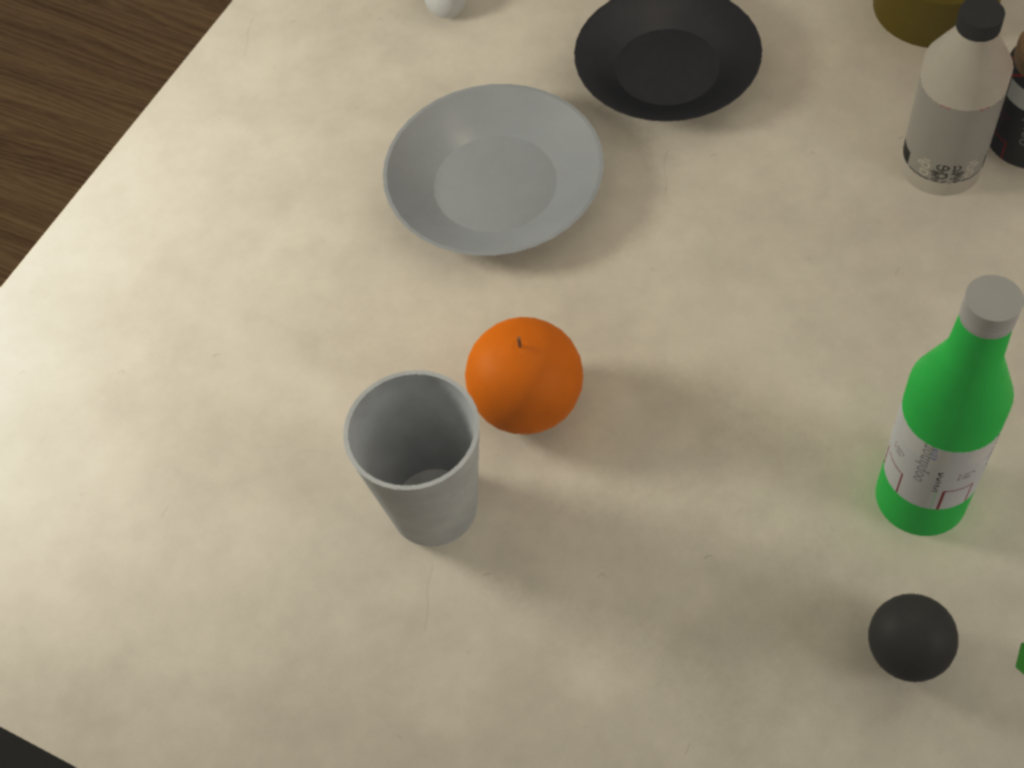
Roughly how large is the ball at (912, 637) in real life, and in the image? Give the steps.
Actual size ≈ 5.2 cm
Edge pixels: (872, 617), (953, 658)
Size in the image = √((953 − 872)² + (658 − 617)²) = 91 px
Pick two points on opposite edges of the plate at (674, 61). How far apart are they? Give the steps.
Actual size ≈ 15.0 cm
Edge pixels: (575, 61), (761, 61)
Size in the image = 761 − 575 = 186 px
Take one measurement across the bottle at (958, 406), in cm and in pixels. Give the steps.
Actual size ≈ 5.8 cm
Edge pixels: (906, 385), (1003, 424)
Size in the image = √((1003 − 906)² + (424 − 385)²) = 105 px
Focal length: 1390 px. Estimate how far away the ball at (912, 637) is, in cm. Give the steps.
Distance from the camera = focal length × actual size ÷ size in the image = 1390 × 5.2 ÷ 91 = 79.4 cm
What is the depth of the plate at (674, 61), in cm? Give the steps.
Distance from the camera = focal length × actual size ÷ size in the image = 1390 × 15.0 ÷ 186 = 112.1 cm
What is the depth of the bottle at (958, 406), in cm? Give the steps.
Distance from the camera = focal length × actual size ÷ size in the image = 1390 × 5.8 ÷ 105 = 76.8 cm
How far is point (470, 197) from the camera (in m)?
1.091
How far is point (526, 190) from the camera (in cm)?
109.0
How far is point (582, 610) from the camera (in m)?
0.908
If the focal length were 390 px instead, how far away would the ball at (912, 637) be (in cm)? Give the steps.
Distance from the camera = focal length × actual size ÷ size in the image = 390 × 5.2 ÷ 91 = 22.3 cm
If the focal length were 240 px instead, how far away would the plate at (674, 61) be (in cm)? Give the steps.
Distance from the camera = focal length × actual size ÷ size in the image = 240 × 15.0 ÷ 186 = 19.4 cm
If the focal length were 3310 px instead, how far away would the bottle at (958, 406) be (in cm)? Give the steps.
Distance from the camera = focal length × actual size ÷ size in the image = 3310 × 5.8 ÷ 105 = 182.8 cm
